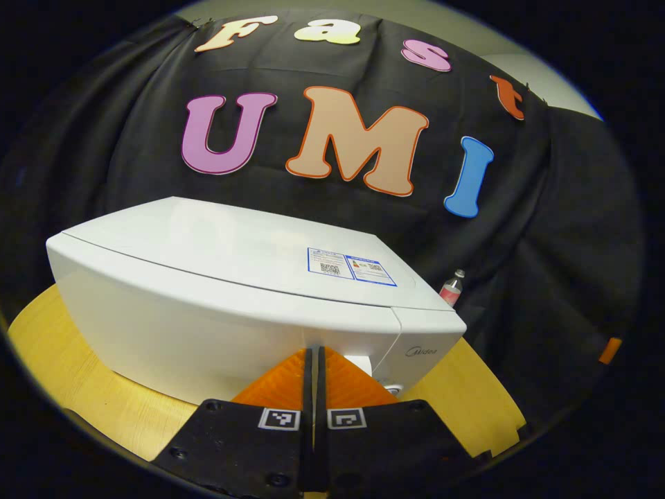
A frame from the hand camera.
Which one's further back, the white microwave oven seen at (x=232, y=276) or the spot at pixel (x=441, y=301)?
The spot at pixel (x=441, y=301).
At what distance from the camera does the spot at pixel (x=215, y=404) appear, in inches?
2.3 in.
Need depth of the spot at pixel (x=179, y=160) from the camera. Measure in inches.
19.7 in.
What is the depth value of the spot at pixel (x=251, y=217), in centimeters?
29.4 cm.
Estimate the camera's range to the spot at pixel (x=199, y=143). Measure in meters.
0.491 m.
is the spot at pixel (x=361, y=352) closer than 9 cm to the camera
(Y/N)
N.
